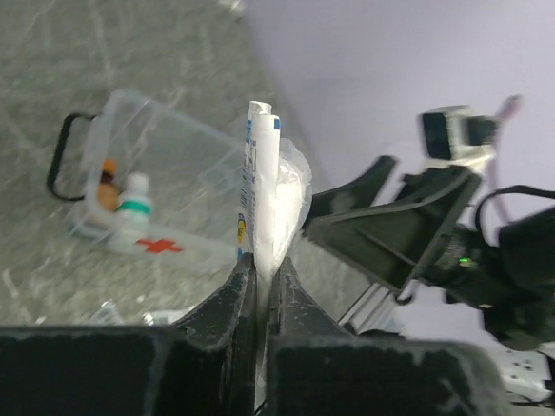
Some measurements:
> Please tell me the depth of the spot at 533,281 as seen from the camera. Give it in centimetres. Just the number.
28.0
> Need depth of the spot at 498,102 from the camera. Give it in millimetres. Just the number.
638
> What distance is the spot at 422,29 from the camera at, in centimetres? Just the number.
67.9
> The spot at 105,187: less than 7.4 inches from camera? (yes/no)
No
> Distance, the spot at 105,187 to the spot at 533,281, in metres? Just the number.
0.447
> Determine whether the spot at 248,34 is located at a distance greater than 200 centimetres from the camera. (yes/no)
No
